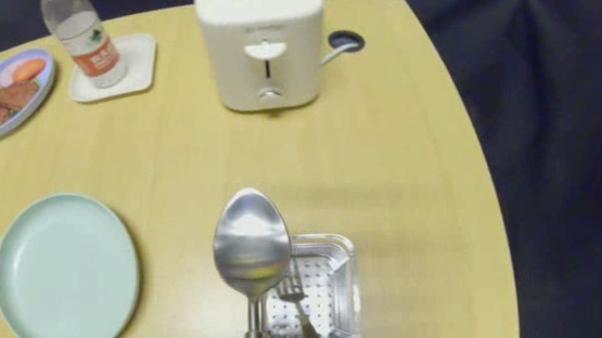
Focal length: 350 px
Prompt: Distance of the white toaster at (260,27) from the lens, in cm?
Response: 29.0 centimetres

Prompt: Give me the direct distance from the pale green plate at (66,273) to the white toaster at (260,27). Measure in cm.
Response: 36.3 centimetres

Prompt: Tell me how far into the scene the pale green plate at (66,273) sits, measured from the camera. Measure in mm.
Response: 313 millimetres

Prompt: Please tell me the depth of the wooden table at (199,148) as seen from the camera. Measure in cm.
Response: 40.5 centimetres

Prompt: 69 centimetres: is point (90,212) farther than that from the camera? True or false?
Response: False

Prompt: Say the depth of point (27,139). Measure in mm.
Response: 407 millimetres

